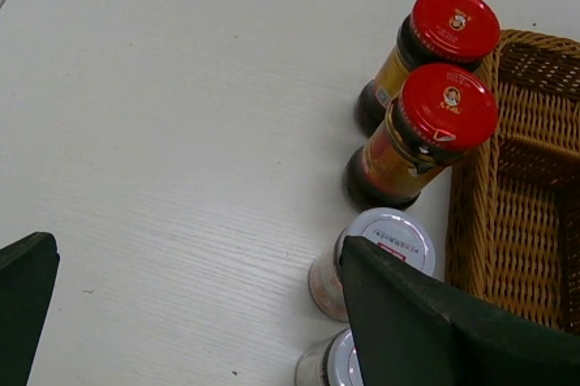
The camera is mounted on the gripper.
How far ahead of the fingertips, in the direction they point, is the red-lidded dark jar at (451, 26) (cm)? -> Still 24.1 centimeters.
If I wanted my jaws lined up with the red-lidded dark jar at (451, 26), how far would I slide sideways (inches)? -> Just about 6.9 inches to the right.
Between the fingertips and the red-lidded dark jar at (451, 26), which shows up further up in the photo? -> In the photo, the red-lidded dark jar at (451, 26) appears further up.
